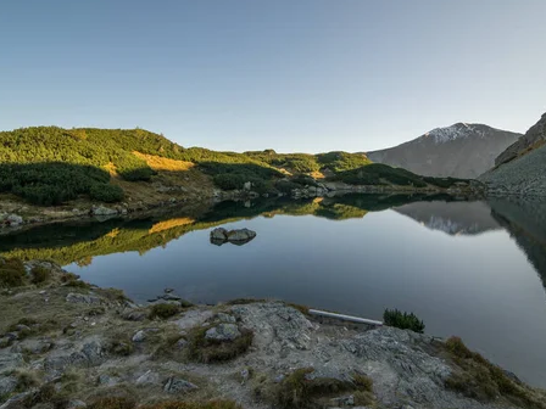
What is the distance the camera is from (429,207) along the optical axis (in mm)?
76792

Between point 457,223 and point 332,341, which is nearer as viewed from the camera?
point 332,341

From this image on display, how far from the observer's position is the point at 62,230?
155 ft

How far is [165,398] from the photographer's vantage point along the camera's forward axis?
8796 mm

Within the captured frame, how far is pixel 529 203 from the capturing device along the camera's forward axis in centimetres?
6843

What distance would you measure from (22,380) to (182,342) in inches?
198

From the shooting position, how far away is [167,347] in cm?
1232

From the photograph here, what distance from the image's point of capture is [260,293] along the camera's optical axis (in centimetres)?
2245

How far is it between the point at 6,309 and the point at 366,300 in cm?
2074

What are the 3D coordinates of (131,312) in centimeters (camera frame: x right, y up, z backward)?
(-771, -591, -1678)

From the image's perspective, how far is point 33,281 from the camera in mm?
21718

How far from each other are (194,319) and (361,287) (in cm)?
1288

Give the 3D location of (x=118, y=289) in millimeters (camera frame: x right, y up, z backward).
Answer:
(-11790, -6541, -23659)

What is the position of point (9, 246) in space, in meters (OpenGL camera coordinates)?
(-30.73, -4.97, -36.36)

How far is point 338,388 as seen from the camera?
9.13 m

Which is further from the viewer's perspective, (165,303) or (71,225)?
(71,225)

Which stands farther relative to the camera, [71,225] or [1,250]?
[71,225]

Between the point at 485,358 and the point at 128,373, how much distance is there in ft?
48.3

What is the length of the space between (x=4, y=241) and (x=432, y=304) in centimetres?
4784

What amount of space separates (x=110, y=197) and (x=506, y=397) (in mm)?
74764

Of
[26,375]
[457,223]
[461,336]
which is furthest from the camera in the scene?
[457,223]

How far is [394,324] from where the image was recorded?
1553 cm

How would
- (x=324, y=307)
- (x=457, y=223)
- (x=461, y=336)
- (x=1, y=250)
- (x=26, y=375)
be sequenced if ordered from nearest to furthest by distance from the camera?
(x=26, y=375)
(x=461, y=336)
(x=324, y=307)
(x=1, y=250)
(x=457, y=223)
